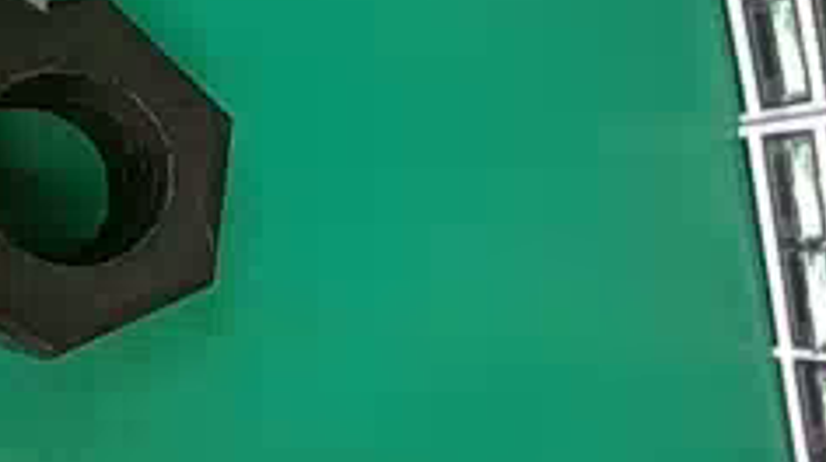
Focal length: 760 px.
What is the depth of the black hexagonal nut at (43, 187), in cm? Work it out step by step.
Actual size ≈ 8.9 cm
Opposite edges: (24, 346), (67, 2)
Apparent size = √((67 - 24)² + (346 - 2)²) = 347 px
Depth = focal length × actual size / apparent size = 760 × 8.9 / 347 = 19.5 cm
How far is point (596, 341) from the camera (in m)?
0.415
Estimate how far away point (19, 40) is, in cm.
18.7
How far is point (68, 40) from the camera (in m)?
0.194
